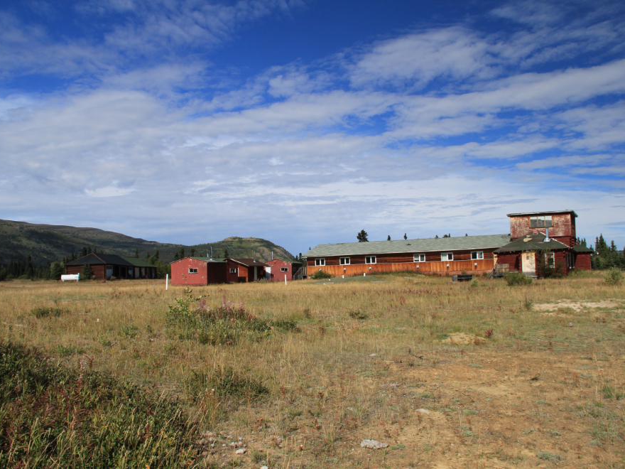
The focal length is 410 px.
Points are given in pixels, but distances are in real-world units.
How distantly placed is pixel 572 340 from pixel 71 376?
10320 millimetres

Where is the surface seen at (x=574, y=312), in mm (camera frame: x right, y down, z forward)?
(8819, 2631, 13710)

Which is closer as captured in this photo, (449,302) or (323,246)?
(449,302)

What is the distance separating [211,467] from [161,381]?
2920mm

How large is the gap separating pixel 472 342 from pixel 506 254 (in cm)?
3645

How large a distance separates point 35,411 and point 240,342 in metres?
5.16

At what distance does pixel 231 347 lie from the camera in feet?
28.9

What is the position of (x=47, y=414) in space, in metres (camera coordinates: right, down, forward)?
(-2.71, 1.85, 4.25)

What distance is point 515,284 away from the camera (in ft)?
83.9

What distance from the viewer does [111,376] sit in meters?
6.11

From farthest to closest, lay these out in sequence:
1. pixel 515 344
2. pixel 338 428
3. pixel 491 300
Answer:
pixel 491 300 > pixel 515 344 > pixel 338 428

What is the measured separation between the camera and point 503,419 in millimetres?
5160

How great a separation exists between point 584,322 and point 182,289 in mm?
27991

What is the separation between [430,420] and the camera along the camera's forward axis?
5.20m

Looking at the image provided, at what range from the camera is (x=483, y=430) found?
4.83m

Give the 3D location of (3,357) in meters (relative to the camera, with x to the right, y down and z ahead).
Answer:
(-4.36, 1.75, 5.87)

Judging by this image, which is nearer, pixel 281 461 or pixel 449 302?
pixel 281 461

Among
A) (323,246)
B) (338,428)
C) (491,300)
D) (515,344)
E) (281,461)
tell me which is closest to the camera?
(281,461)

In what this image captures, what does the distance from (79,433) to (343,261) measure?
50.7m

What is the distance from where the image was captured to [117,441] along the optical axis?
12.8 ft

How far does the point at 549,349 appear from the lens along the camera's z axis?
28.9 ft

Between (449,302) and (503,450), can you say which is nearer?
(503,450)

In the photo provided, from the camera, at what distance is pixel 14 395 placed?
505cm
